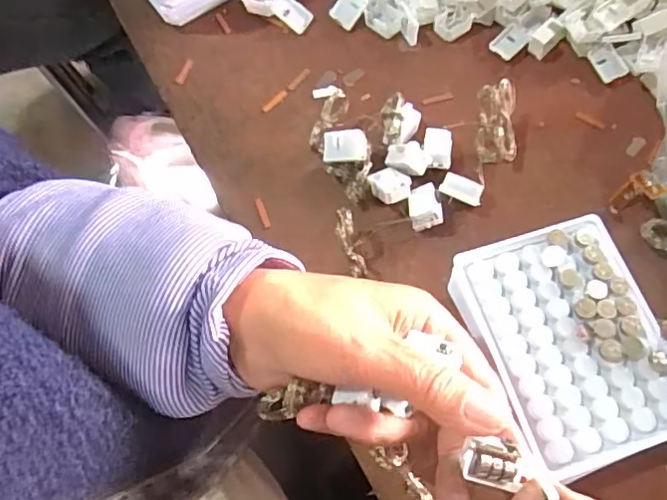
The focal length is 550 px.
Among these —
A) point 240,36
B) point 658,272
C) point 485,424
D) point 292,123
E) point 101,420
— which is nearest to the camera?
point 485,424

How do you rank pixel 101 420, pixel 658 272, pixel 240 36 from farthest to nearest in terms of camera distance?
pixel 240 36
pixel 658 272
pixel 101 420

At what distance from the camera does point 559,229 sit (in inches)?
12.59

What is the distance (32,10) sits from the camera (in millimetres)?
733

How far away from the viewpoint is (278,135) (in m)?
0.39

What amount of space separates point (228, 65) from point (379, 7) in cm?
12.3

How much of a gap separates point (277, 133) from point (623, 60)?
0.860ft

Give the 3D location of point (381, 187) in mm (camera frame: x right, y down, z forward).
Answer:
(31, -39, 354)

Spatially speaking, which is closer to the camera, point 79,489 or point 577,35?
point 79,489

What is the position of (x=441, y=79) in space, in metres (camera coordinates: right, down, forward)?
(0.081, -0.125, 0.412)

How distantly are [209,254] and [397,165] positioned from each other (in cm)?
15.4

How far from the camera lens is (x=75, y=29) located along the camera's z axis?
0.75 meters

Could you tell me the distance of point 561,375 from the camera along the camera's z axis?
0.29 meters

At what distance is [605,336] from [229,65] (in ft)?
1.04

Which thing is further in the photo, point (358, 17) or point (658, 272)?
point (358, 17)

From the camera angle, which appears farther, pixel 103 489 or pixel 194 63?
pixel 194 63

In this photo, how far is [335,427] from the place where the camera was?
0.769 ft

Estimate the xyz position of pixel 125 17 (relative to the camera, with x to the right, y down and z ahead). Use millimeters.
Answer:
(-157, -176, 448)

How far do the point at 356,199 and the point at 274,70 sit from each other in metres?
0.13

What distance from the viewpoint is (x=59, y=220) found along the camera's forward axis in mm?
285

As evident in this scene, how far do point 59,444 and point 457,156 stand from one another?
11.47 inches

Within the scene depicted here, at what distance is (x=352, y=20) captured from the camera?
434 millimetres

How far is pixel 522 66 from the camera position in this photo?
0.42 metres
